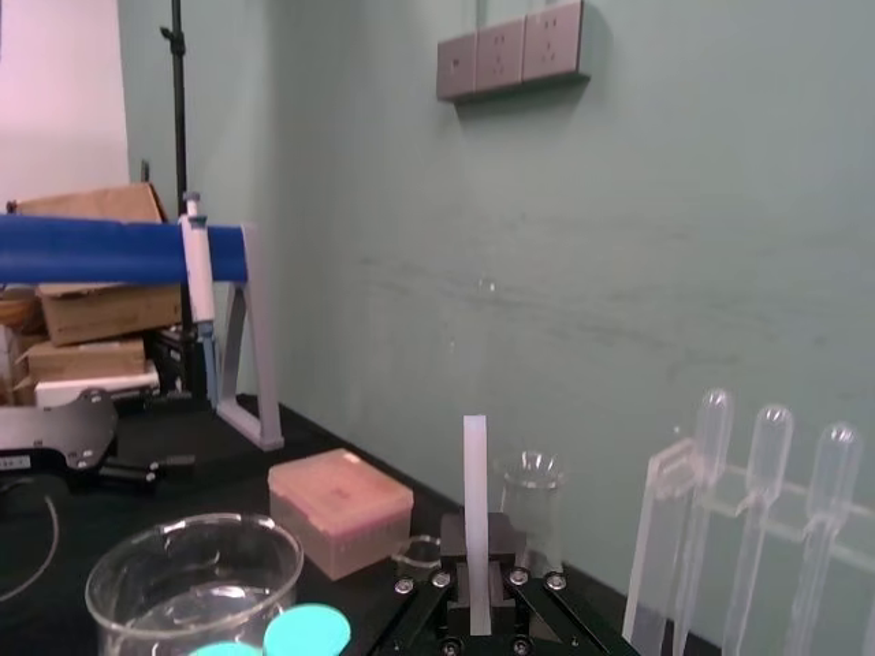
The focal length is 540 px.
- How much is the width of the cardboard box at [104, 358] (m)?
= 0.10
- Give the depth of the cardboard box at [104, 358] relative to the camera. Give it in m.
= 1.62
